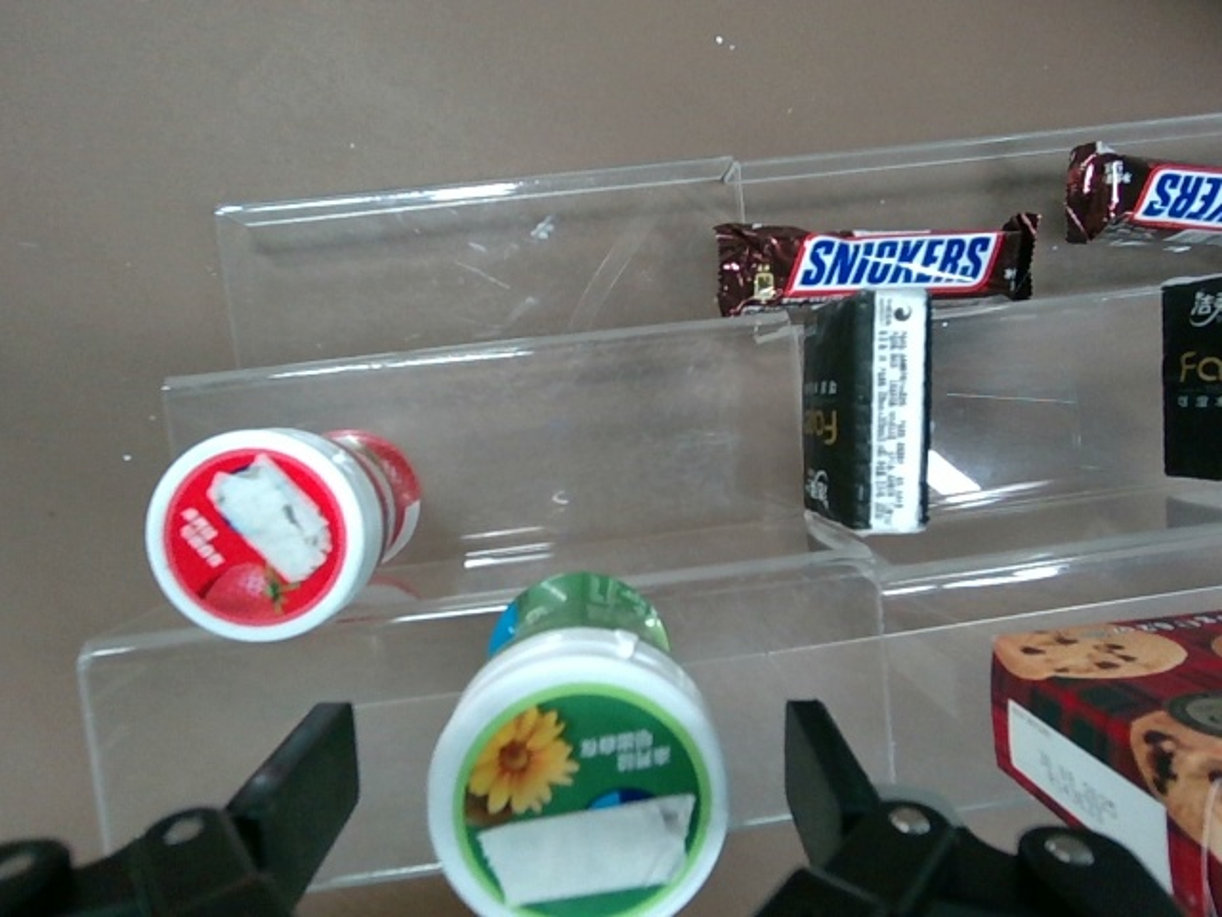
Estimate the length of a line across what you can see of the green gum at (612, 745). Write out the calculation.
Physical size: about 5.0 cm
Edge pixels: (436, 745), (718, 745)
Size in pixels = 718 - 436 = 282 px
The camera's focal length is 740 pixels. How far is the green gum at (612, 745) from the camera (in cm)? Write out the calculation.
Depth = focal length * physical size / size in pixels = 740 * 5.0 / 282 = 13.1 cm
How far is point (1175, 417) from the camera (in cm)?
27.6
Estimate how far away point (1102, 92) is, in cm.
36.9
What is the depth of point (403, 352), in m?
0.349
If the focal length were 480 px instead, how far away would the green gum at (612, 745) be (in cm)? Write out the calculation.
Depth = focal length * physical size / size in pixels = 480 * 5.0 / 282 = 8.5 cm
